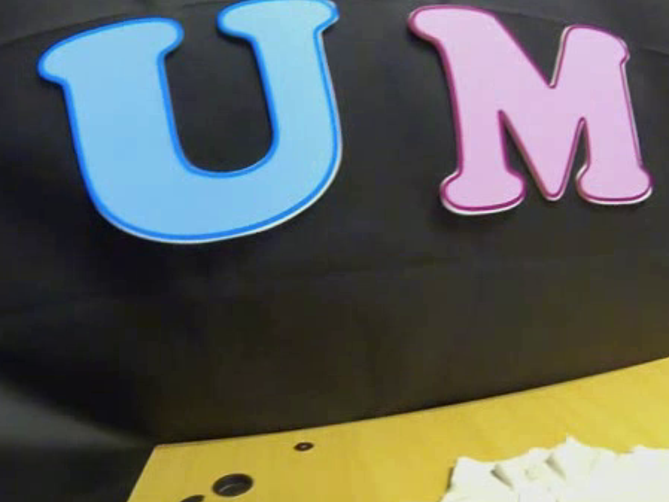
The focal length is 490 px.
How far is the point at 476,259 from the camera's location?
593 millimetres

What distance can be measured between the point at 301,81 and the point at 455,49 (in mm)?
195

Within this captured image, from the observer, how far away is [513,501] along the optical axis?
411 mm

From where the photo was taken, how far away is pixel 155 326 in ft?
1.76

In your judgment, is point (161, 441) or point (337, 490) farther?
point (161, 441)

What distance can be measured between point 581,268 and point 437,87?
1.104 ft

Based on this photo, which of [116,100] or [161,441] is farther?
[161,441]

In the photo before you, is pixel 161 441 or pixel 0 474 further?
pixel 161 441

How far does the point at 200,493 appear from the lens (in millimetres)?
495

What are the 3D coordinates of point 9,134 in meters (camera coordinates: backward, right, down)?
(-0.440, -0.353, -0.174)

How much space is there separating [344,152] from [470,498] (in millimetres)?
445

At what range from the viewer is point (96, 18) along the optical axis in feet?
1.45

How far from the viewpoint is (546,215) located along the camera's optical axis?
0.59m

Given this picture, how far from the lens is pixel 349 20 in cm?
50.5

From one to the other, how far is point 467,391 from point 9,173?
0.68m

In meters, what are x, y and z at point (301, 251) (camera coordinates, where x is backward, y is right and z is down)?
(-0.551, -0.037, 0.000)

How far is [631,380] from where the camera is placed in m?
0.67

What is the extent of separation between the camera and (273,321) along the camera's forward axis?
1.859ft

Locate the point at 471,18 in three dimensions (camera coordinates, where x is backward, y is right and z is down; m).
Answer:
(-0.524, 0.183, -0.343)

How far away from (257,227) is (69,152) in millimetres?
232

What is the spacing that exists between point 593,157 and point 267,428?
629 mm
